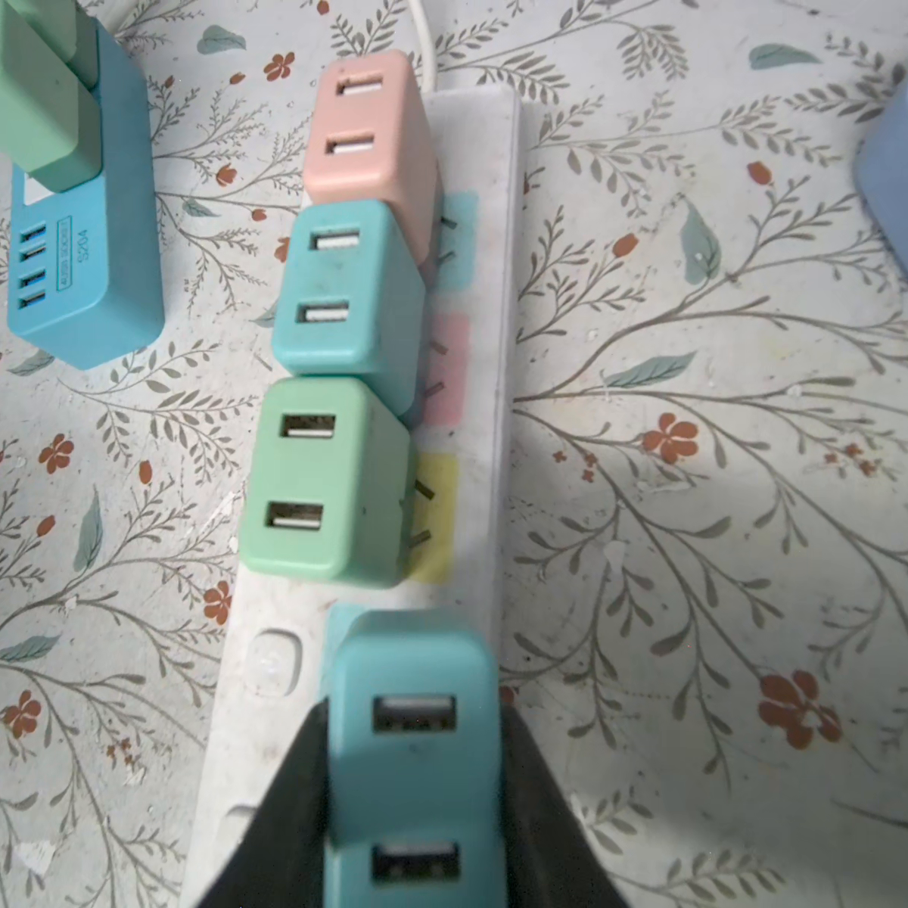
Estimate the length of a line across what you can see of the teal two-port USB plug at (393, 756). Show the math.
Physical size ≈ 2.5 cm
Edges: (328, 756), (502, 756)
Size in pixels = 502 - 328 = 174 px
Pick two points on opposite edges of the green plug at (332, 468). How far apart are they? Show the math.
Physical size ≈ 4.0 cm
Edges: (318, 580), (344, 377)
Size in pixels = sqrt((344 - 318)^2 + (580 - 377)^2) = 205 px
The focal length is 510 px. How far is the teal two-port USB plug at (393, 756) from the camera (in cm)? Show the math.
Depth = focal length * physical size / size in pixels = 510 * 2.5 / 174 = 7.3 cm
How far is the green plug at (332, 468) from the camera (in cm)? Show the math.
Depth = focal length * physical size / size in pixels = 510 * 4.0 / 205 = 10.0 cm
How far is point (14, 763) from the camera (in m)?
0.188
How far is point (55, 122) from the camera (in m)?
0.194
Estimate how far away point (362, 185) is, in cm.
12.3
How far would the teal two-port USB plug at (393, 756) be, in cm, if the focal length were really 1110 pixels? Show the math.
Depth = focal length * physical size / size in pixels = 1110 * 2.5 / 174 = 15.9 cm
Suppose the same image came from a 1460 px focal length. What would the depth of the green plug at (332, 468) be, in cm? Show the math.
Depth = focal length * physical size / size in pixels = 1460 * 4.0 / 205 = 28.5 cm
